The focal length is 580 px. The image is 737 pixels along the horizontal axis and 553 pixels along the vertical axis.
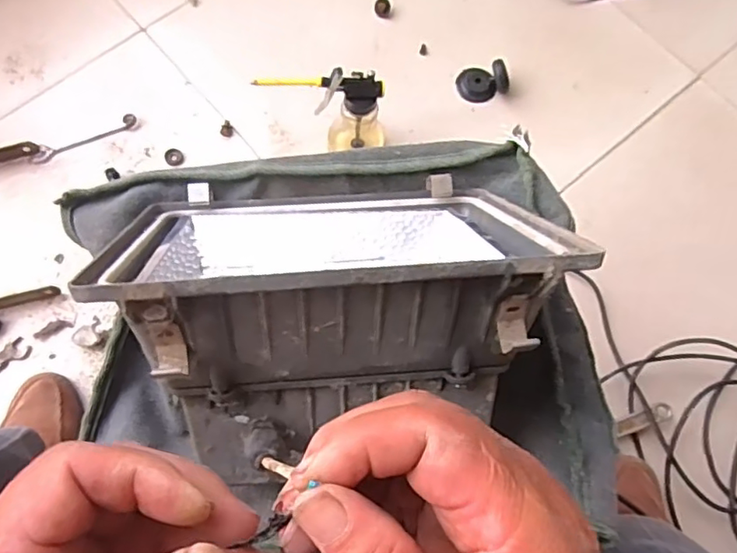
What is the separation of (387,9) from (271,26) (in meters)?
0.174

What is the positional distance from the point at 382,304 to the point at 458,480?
15.4 centimetres

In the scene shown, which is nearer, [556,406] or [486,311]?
[486,311]

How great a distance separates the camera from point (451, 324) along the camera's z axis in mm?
320

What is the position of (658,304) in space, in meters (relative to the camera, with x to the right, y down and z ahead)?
(0.382, 0.040, 0.799)

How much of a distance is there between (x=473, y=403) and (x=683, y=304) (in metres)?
0.568

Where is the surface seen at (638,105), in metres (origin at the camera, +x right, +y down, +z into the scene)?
(0.390, -0.245, 0.894)

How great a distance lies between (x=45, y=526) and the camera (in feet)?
0.499

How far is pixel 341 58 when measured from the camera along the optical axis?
0.881 m

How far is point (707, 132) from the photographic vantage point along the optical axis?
878 millimetres

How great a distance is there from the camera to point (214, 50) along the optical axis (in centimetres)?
85.6

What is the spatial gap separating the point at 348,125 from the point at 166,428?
0.490 m

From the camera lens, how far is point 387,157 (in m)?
0.464

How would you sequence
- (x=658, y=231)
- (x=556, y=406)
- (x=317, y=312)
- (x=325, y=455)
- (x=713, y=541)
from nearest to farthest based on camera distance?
(x=325, y=455) < (x=317, y=312) < (x=556, y=406) < (x=713, y=541) < (x=658, y=231)

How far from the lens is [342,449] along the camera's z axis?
164mm

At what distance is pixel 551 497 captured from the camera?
0.533ft

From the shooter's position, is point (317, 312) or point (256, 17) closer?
point (317, 312)

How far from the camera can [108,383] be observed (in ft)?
1.393

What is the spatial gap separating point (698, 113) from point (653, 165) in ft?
0.378

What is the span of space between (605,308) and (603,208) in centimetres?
14.0

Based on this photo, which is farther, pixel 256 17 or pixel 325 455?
pixel 256 17

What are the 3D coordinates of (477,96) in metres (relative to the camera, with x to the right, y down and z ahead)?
(0.156, -0.258, 0.878)

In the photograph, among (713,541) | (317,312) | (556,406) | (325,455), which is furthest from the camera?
(713,541)
